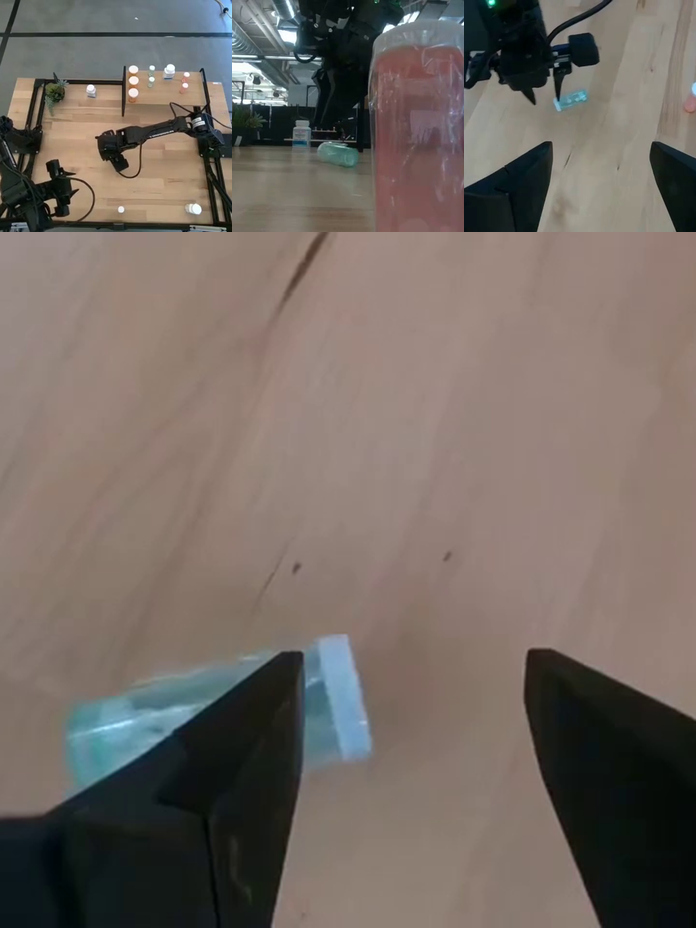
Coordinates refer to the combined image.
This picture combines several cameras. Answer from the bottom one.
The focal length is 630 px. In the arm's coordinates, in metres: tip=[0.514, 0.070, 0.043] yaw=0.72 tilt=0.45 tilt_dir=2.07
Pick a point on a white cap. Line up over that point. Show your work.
White cap: pixel (345, 701)
Going straight down, the gripper lands at: (392, 666)
Gap right in the image ≈ -0.012 m
Gap up in the image ≈ -0.008 m
Image right, in the arm's axes = (cos(yaw), sin(yaw)) = (cos(0.72), sin(0.72)) = (0.752, 0.659)
Image up, in the arm's axes = (-sin(yaw), cos(yaw)) = (-0.659, 0.752)
Move = gap right × image right + gap up × image up = -0.012 × (0.752, 0.659) + (-0.008) × (-0.659, 0.752) = (-0.004, -0.014) m
New position = tip + move = (0.514, 0.070) + (-0.004, -0.014) = (0.510, 0.056) m
Length of the move = √((-0.004)² + (-0.014)²) = 0.015 m
Lined up already (within 0.02 m)? 0.015 < 0.02, so yes
